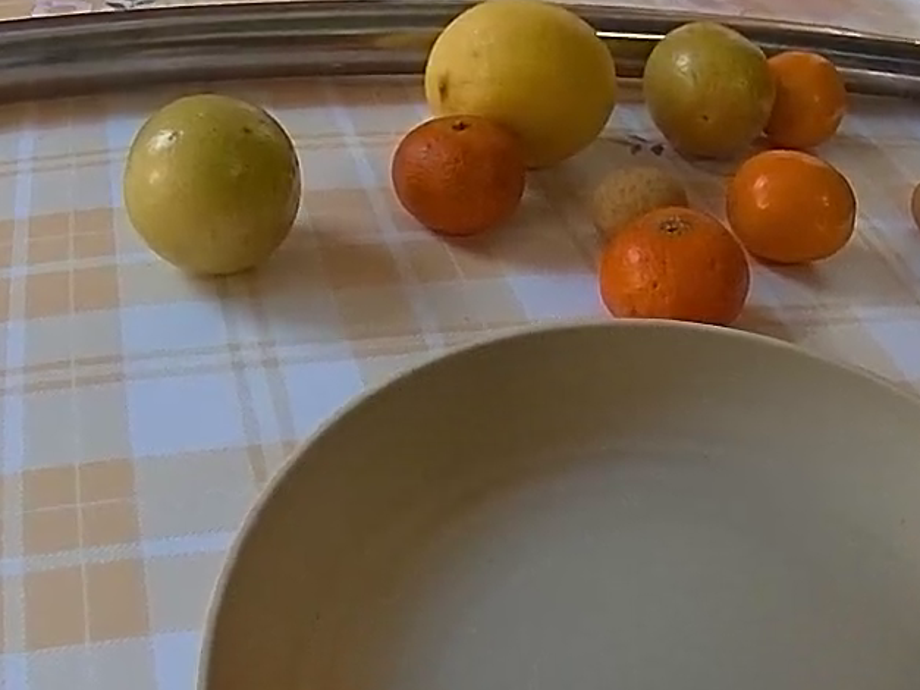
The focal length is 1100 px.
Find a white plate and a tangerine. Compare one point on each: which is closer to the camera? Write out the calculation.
White plate: pixel (653, 545), depth ≈ 22.8 cm
Tangerine: pixel (662, 260), depth ≈ 26.9 cm
Comparison: 22.8 < 26.9
Answer: white plate
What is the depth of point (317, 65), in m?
0.364
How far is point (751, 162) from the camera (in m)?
0.311
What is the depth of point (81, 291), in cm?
28.0
